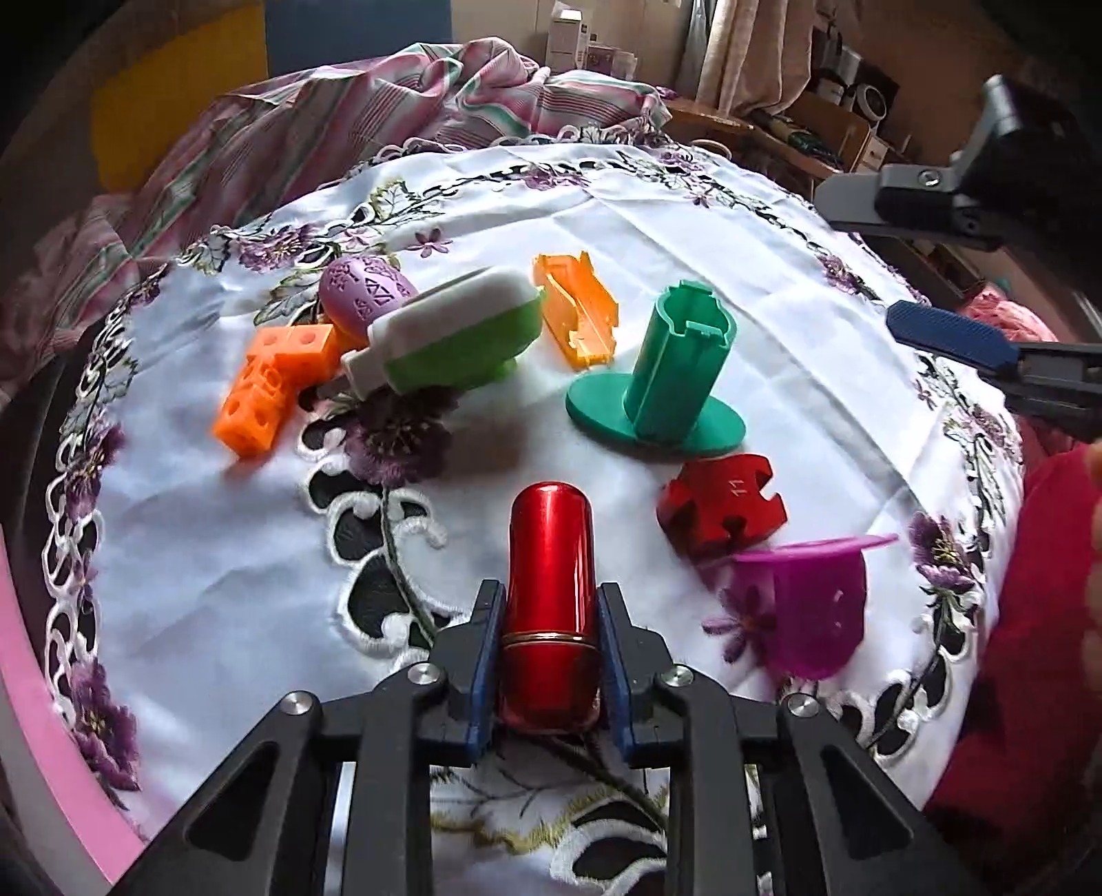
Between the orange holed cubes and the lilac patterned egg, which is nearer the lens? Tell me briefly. the orange holed cubes
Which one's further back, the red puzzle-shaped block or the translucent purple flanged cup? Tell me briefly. The red puzzle-shaped block, I'd say.
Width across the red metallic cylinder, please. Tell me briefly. About 24 mm.
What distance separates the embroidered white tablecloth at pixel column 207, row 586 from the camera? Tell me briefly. The embroidered white tablecloth sits about 113 mm away.
